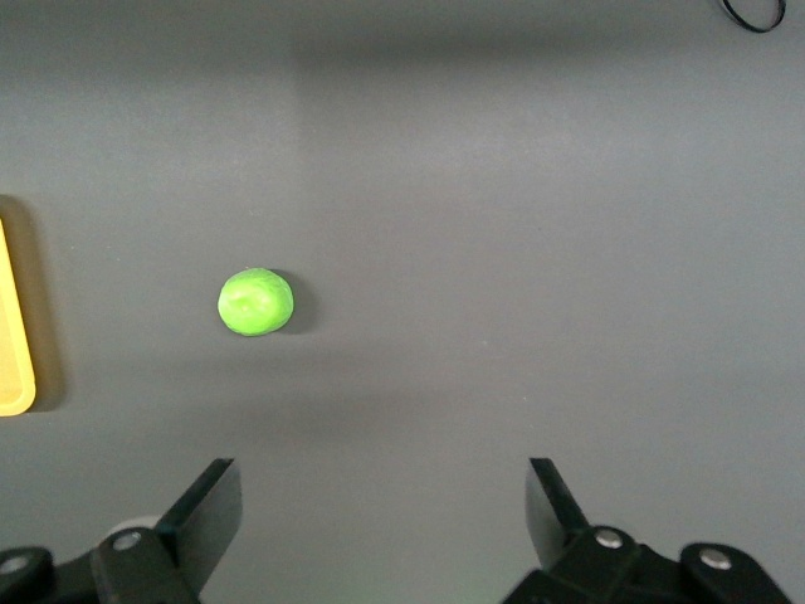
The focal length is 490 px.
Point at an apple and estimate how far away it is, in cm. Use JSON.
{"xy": [257, 303], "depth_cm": 51.0}
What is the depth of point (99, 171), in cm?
54.8
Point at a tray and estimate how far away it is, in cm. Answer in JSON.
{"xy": [14, 366], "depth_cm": 59.1}
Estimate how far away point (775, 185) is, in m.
0.540
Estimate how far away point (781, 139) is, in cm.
53.0
